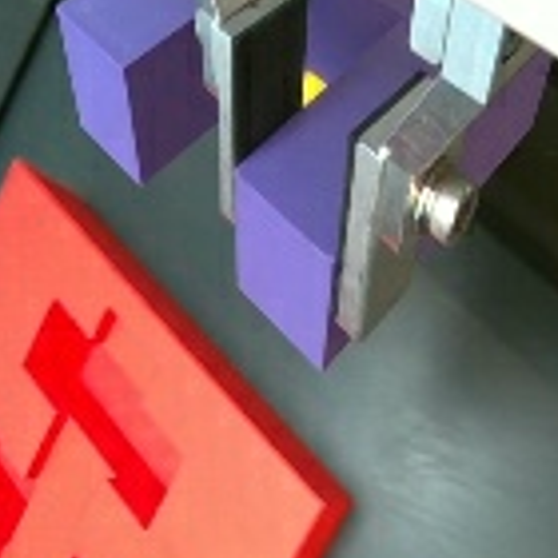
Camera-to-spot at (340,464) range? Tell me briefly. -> Roughly 12.4 inches.
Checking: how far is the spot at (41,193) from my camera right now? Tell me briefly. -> Approximately 13.7 inches.
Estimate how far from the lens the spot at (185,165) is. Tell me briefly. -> Depth: 15.0 inches.
